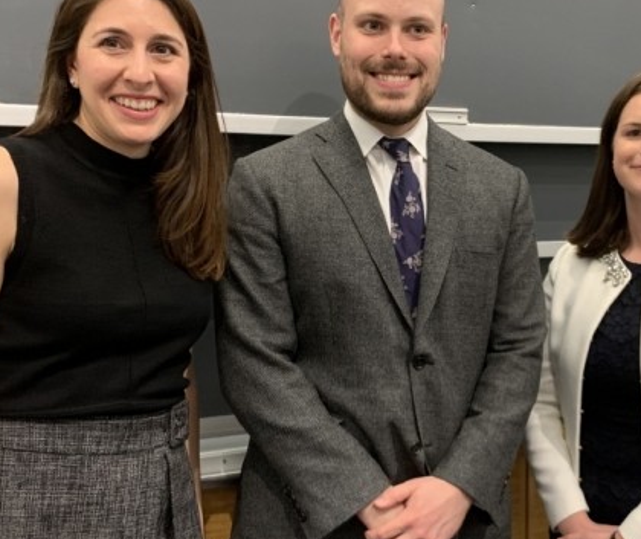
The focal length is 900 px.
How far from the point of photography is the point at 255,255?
1.54 meters

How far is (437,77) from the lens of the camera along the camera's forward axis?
1.61 m

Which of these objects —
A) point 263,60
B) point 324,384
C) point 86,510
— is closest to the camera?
point 86,510

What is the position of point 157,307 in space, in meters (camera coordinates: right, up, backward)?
(-0.24, -0.06, -1.34)

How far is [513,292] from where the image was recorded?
167 cm

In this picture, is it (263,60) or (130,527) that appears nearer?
(130,527)

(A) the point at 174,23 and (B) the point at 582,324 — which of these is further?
(B) the point at 582,324

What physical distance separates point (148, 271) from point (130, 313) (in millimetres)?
76

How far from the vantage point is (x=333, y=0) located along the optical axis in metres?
1.98

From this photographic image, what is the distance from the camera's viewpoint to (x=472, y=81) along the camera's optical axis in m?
2.13

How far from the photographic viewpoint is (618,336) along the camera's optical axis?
170 centimetres

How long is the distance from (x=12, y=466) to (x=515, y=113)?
56.7 inches

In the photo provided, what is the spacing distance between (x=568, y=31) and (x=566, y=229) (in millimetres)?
492

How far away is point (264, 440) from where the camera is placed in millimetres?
1524

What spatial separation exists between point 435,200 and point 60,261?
67 centimetres

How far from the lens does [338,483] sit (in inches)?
58.6

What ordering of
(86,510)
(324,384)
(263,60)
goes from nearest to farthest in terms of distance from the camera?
(86,510) < (324,384) < (263,60)

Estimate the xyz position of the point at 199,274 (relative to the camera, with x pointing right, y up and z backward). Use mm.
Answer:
(-188, -8, -1421)

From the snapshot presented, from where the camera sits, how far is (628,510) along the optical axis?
66.8 inches

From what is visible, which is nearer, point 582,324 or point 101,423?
point 101,423

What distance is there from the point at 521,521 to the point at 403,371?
755 mm

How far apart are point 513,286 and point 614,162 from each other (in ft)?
1.12

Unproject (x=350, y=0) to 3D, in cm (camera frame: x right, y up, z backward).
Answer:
(5, 48, -164)
